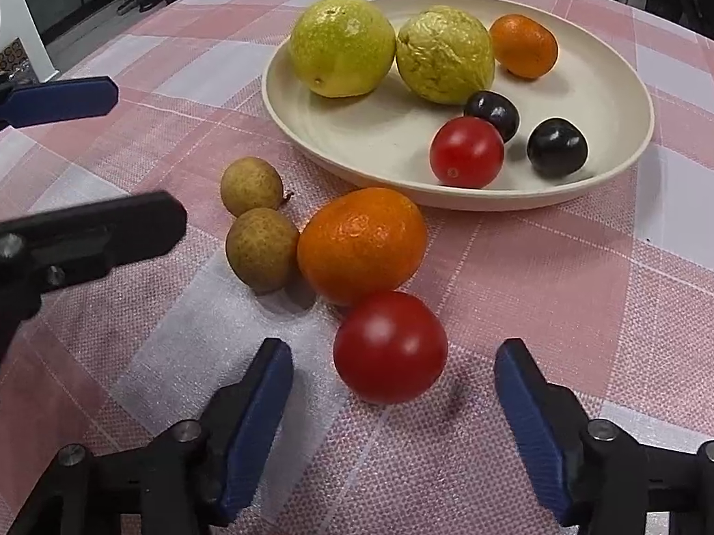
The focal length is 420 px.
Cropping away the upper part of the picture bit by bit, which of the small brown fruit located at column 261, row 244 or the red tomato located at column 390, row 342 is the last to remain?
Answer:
The red tomato
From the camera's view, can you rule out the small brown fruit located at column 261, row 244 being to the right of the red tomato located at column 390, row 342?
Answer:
Yes
